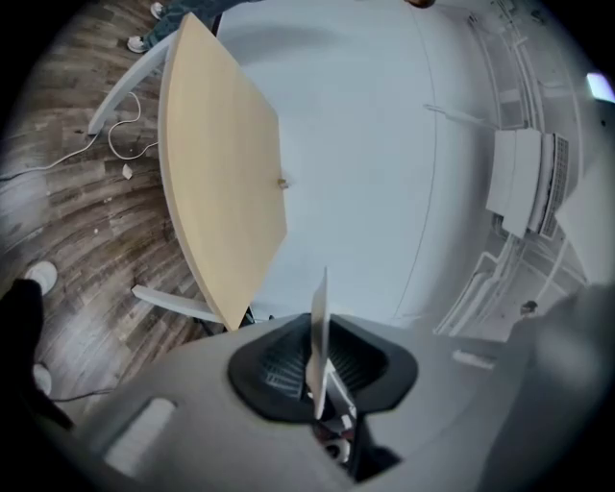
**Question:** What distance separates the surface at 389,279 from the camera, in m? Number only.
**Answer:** 1.53

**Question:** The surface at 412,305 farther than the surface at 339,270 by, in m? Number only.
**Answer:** 0.27

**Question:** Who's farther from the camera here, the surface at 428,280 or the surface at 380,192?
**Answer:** surface at 428,280

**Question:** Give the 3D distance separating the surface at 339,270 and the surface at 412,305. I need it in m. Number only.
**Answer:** 1.34

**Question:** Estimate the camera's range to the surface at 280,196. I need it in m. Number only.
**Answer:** 1.05

